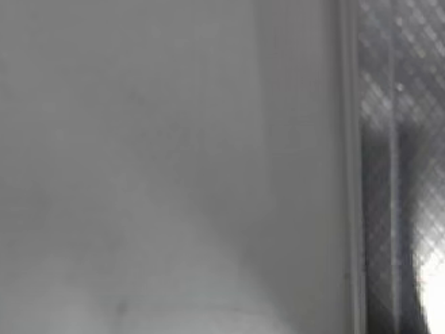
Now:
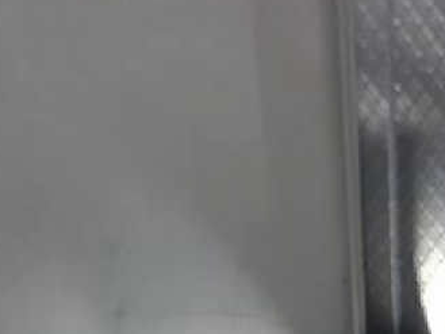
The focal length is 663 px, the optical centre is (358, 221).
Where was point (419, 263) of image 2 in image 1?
[420, 262]
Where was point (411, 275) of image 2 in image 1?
[412, 274]
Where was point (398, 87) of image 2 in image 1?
[400, 86]
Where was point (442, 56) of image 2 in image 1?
out of view
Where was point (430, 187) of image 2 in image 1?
[432, 186]
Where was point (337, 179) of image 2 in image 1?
[338, 177]
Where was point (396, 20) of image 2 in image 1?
[399, 20]
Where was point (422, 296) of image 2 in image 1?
[422, 296]
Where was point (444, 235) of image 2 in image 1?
out of view
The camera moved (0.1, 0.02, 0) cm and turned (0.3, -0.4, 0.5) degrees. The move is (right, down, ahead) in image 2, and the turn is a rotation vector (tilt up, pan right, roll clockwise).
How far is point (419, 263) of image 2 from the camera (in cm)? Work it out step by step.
In image 1: (420, 262)
Lens distortion: small
Corrected for the turn = (420, 262) rotated by (-0.3, 0.4, -0.5) degrees = (425, 265)
Shift in x = 425 - 419 = 6 px, too small to triangulate
Depth ~ 11.4 cm
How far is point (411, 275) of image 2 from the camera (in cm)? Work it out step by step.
In image 1: (412, 274)
Lens distortion: small
Corrected for the turn = (412, 274) rotated by (-0.3, 0.4, -0.5) degrees = (417, 277)
Shift in x = 417 - 411 = 6 px, too small to triangulate
Depth ~ 11.4 cm
